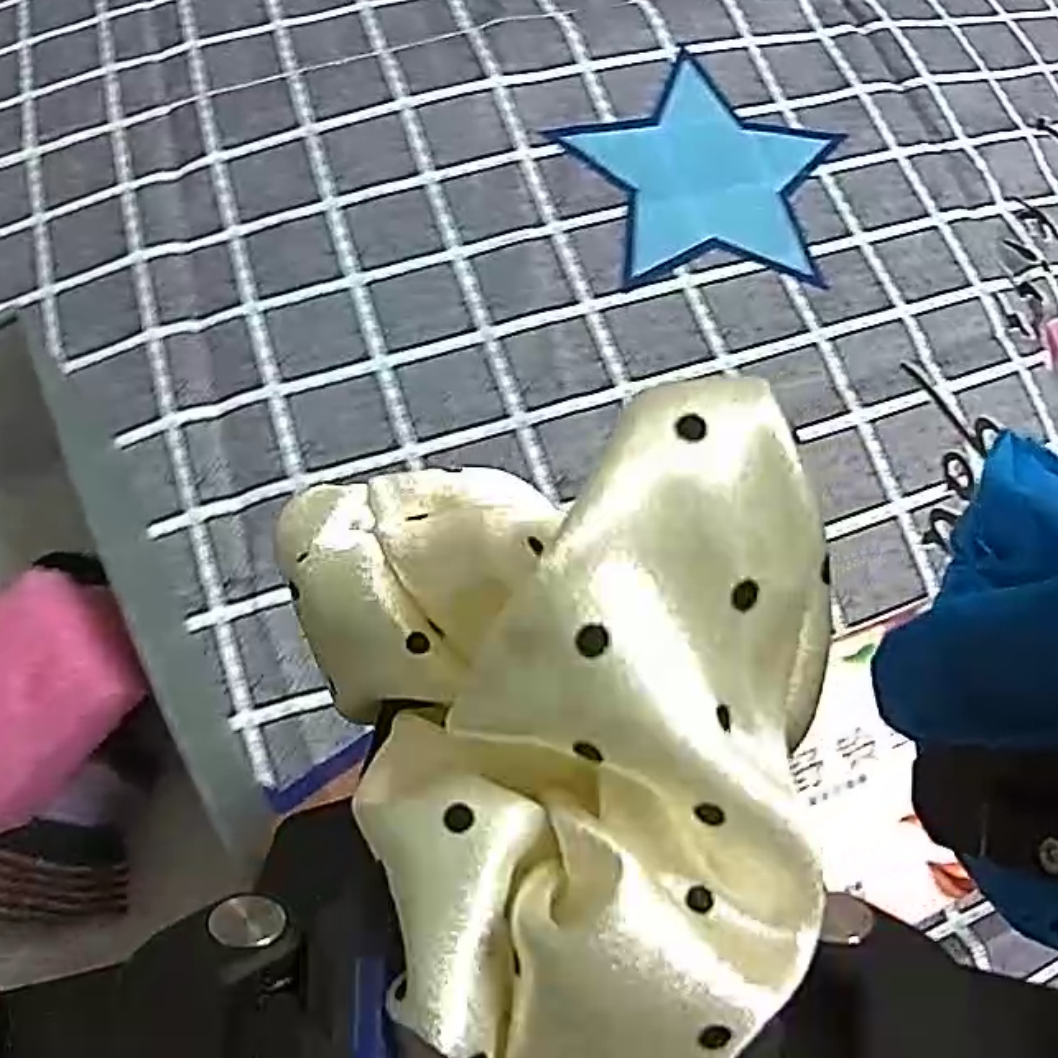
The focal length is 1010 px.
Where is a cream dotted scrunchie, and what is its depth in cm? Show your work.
Pixel: (586, 769)
Opposite edges: (368, 843), (800, 738)
Span in the image = √((800 - 368)² + (843 - 738)²) = 445 px
Real span ≈ 3.7 cm
Distance from the camera = focal length × real span / span in the image = 1010 × 3.7 / 445 = 8.4 cm
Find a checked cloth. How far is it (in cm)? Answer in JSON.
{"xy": [394, 94], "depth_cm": 42.1}
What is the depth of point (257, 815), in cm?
28.5
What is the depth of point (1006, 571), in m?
0.13
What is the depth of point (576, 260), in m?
0.40
